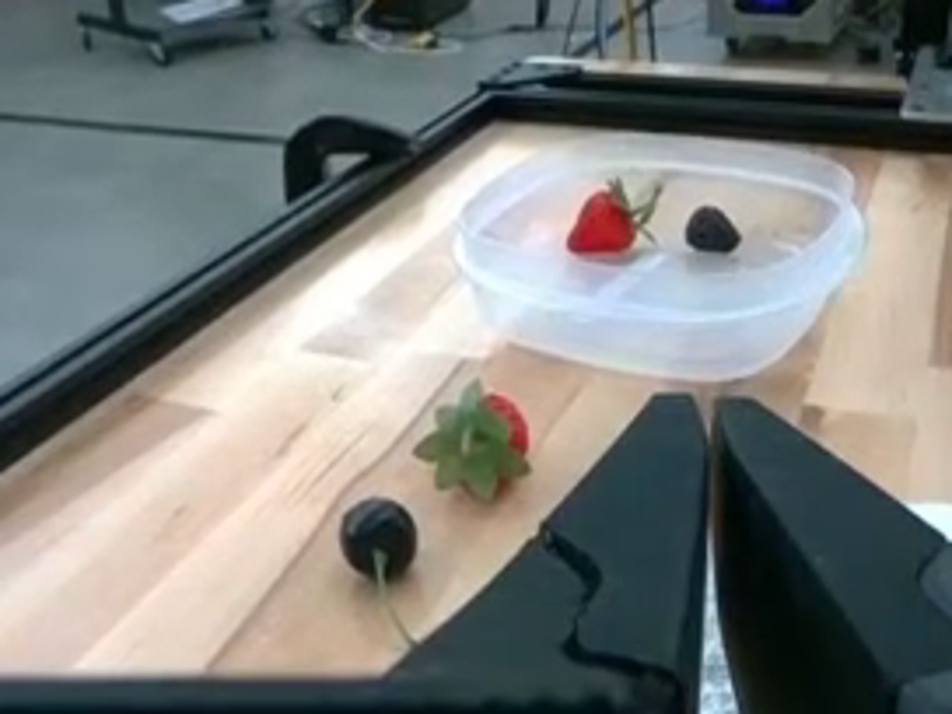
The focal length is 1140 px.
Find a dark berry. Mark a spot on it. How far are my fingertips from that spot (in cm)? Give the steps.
Where the fingertips would meet: pixel (706, 443), depth ≈ 11.0 cm
Dark berry: pixel (379, 533), depth ≈ 35.8 cm
Ahead = object depth - fingertip depth = 35.8 - 11.0 = 24.8 cm
Right of the fingertips ≈ -8.0 cm
Down from the fingertips ≈ 7.2 cm
Distance = √(ahead² + right² + down²) = √(24.8² + (-8.0)² + 7.2²) = 27.0 cm
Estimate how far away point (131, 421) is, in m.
0.45
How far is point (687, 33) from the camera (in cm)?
349.4
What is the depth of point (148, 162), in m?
2.95
